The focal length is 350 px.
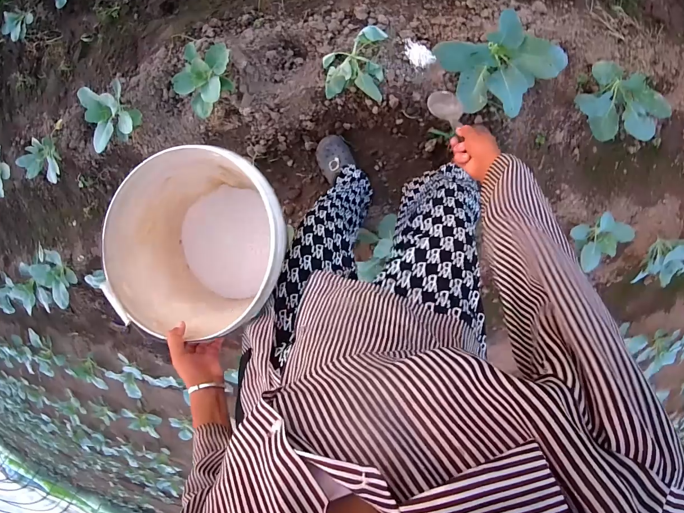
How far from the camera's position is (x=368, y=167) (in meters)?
1.120

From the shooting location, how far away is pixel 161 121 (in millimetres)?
964

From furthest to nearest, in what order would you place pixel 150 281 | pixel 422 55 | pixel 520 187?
pixel 422 55 → pixel 150 281 → pixel 520 187

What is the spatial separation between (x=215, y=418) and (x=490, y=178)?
518mm

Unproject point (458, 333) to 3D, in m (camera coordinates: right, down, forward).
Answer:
(0.155, 0.101, 0.434)

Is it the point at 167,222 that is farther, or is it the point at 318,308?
the point at 167,222

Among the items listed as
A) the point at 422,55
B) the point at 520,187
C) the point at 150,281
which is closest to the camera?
the point at 520,187

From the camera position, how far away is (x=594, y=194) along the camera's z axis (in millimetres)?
1019

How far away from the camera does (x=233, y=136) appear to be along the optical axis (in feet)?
3.418

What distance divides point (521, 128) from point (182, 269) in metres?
1.060

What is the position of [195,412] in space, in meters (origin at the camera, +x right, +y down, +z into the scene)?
(-0.210, 0.220, 0.425)

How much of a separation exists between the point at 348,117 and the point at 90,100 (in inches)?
33.65

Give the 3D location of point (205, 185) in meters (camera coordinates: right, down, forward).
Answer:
(-0.278, -0.146, 0.656)

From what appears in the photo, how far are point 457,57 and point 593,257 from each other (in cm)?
89.2

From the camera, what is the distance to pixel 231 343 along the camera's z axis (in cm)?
73.0

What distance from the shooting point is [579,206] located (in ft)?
3.370

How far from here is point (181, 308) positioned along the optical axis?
63.7 centimetres

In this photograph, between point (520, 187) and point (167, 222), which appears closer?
point (520, 187)

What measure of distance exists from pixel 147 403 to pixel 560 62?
100.31 inches

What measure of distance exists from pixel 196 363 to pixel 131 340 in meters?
1.435

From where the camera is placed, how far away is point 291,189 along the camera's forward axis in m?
1.169

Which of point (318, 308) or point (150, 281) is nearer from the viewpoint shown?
point (318, 308)

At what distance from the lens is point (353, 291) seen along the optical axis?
49.8 centimetres
